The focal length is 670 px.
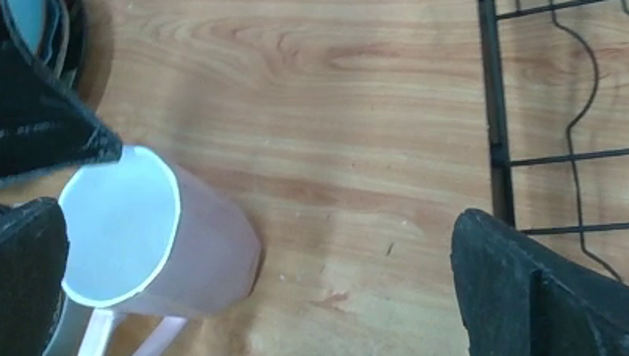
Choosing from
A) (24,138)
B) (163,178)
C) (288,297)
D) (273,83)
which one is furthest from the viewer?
(273,83)

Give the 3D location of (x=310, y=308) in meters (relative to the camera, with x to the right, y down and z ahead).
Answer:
(-0.003, 0.077, 0.406)

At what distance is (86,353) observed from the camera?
0.34 metres

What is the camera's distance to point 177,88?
49.5 centimetres

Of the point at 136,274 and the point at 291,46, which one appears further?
the point at 291,46

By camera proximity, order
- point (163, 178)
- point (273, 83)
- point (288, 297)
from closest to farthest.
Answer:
point (163, 178) < point (288, 297) < point (273, 83)

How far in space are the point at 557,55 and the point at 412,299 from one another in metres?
0.16

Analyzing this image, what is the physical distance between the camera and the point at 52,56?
499mm

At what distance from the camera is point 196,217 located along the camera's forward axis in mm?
340

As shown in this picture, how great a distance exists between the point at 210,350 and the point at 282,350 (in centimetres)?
4.9

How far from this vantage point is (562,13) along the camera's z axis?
39.9cm

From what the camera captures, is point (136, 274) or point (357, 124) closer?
point (136, 274)

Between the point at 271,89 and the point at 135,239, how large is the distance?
0.15m

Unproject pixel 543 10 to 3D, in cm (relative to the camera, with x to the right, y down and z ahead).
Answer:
(13.3, -9.9, 39.3)

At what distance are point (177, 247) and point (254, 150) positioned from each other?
0.14 metres

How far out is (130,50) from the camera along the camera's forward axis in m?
0.52

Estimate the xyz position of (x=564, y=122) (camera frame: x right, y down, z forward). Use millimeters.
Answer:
(139, -32, 380)

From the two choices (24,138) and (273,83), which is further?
(273,83)

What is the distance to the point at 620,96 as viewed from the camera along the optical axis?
37.3 cm

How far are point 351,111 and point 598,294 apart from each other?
1.128 feet

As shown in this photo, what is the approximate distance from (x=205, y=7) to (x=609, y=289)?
1.488 feet

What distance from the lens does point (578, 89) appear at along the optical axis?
38.3 cm

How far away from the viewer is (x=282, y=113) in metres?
0.45
